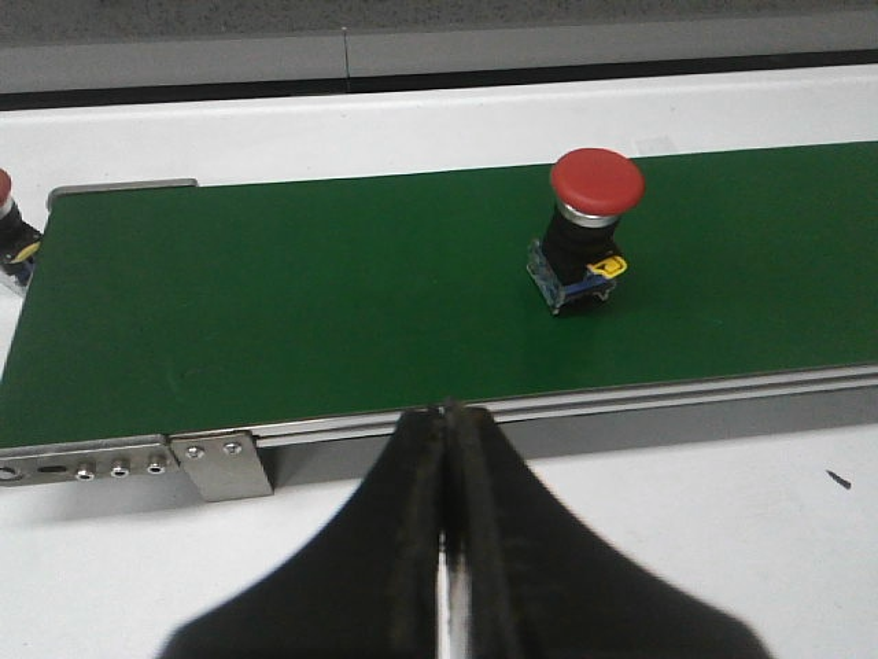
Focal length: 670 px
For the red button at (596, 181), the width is 3.8 cm.
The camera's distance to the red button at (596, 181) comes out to 27.6 cm.
